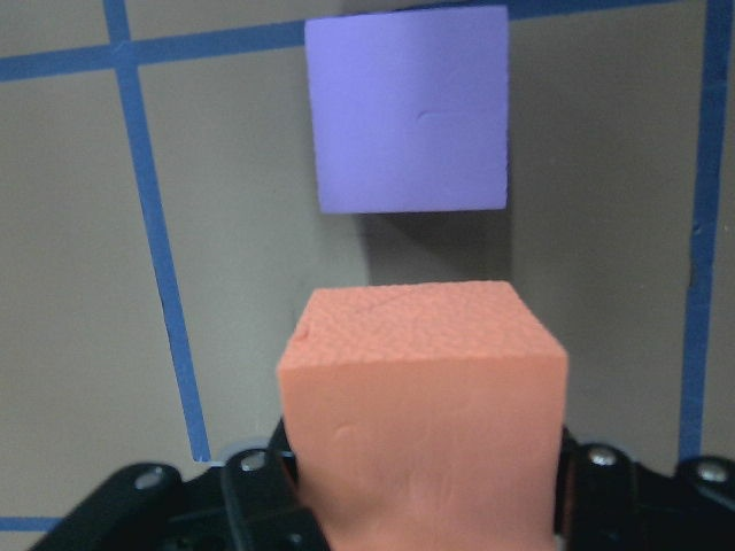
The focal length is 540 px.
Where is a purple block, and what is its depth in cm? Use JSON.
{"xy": [411, 109], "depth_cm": 16.3}
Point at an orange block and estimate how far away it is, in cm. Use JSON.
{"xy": [425, 401], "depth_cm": 11.4}
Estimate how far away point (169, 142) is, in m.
0.236
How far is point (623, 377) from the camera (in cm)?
24.4
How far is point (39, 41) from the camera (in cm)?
23.0
